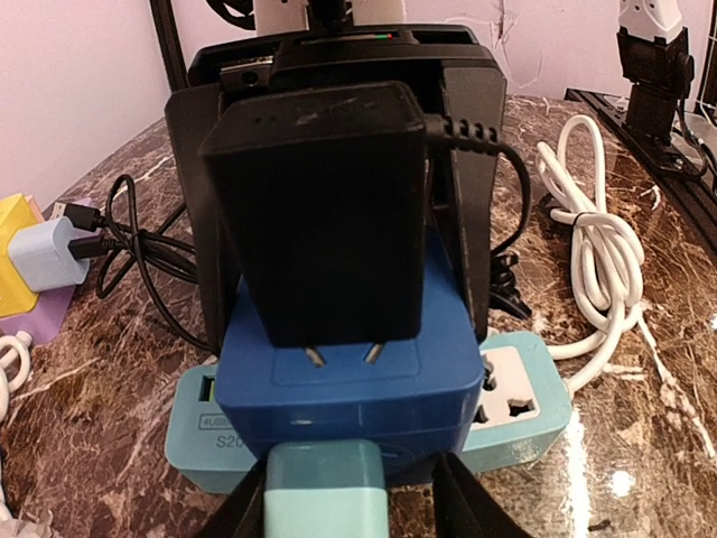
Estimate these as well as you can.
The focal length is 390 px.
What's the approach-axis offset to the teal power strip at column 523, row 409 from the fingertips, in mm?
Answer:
33 millimeters
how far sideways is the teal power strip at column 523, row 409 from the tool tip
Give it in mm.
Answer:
right by 62 millimeters
